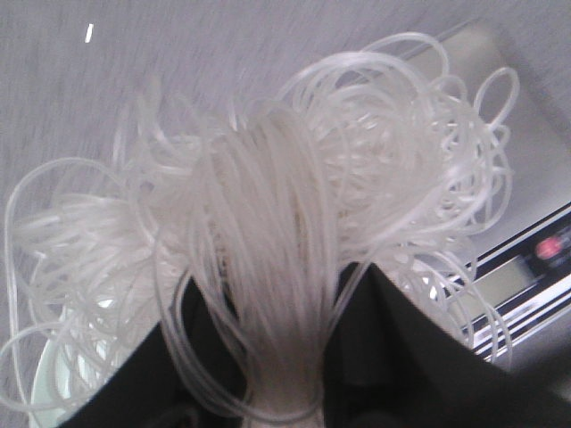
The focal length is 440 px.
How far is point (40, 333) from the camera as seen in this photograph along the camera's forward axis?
29.7 cm

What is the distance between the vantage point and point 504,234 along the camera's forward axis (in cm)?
27.7

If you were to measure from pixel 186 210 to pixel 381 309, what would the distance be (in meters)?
0.098

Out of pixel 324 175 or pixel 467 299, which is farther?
pixel 467 299

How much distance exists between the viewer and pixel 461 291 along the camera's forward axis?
28.1 centimetres

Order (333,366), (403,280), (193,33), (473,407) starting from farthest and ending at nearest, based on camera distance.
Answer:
(193,33)
(403,280)
(333,366)
(473,407)

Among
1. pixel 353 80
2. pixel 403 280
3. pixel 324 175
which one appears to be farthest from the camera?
pixel 353 80

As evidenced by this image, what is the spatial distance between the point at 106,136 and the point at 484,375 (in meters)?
0.324

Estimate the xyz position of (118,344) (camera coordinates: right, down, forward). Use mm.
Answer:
(-89, 80, 234)

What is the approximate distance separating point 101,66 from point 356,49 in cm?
20.4

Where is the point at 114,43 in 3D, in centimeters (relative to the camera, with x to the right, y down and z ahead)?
(-13.9, -12.2, 35.6)

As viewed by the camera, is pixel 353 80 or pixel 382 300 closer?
pixel 382 300

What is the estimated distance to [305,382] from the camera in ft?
0.300

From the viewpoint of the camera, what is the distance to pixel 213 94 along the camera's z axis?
0.346 meters

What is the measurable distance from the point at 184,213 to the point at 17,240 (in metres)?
0.211

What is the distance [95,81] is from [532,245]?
1.111 ft

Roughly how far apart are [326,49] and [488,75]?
123mm

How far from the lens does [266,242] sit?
107mm

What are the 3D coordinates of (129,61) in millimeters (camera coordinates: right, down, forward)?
(-125, -107, 352)

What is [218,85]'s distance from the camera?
13.68 inches

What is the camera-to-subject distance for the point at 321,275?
0.104m

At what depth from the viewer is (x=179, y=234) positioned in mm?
173

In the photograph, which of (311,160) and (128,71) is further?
(128,71)
